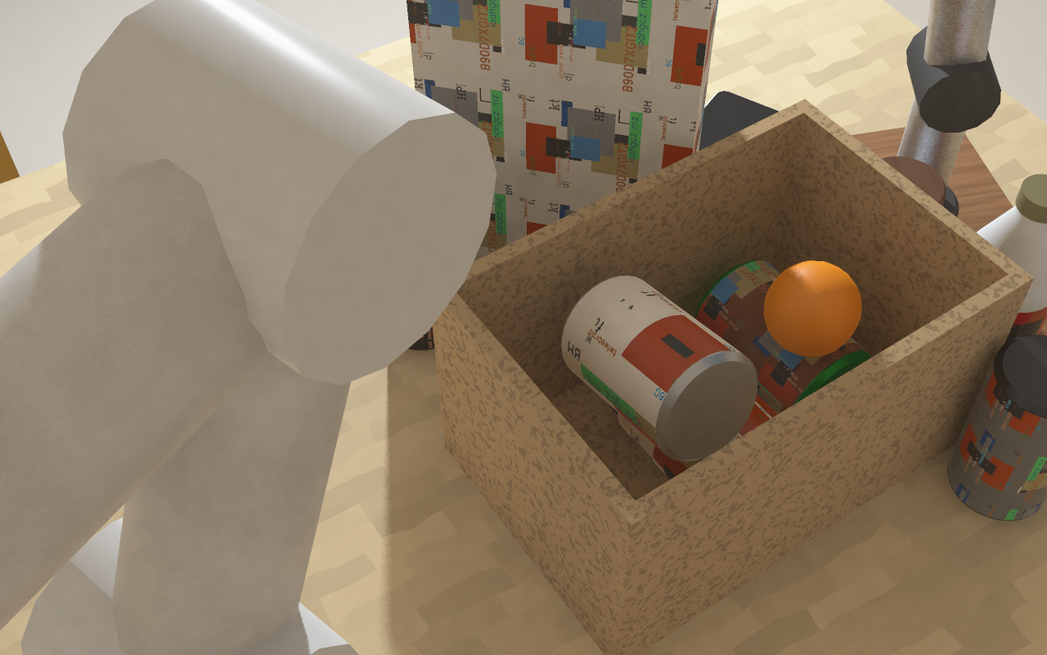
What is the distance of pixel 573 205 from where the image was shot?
899mm

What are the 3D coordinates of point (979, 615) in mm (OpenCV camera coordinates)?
(288, 181, 781)

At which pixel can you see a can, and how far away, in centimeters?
(1006, 436), 76.3 centimeters

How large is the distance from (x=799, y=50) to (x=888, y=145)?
14.5 centimetres

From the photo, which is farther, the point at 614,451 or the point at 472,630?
the point at 614,451

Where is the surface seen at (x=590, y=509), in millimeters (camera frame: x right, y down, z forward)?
(37, 99, 670)

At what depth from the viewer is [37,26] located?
2602 mm

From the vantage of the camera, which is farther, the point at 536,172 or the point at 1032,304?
the point at 536,172

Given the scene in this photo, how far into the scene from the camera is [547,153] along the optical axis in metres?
0.867

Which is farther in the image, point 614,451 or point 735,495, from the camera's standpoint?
point 614,451

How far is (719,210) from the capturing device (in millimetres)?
853

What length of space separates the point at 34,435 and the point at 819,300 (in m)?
0.529

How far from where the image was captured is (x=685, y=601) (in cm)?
75.2

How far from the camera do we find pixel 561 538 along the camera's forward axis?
73.5cm

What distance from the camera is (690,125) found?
0.817m

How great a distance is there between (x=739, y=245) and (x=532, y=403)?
28.6 centimetres

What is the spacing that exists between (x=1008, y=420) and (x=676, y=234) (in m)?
0.242

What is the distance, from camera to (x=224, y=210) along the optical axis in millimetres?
386
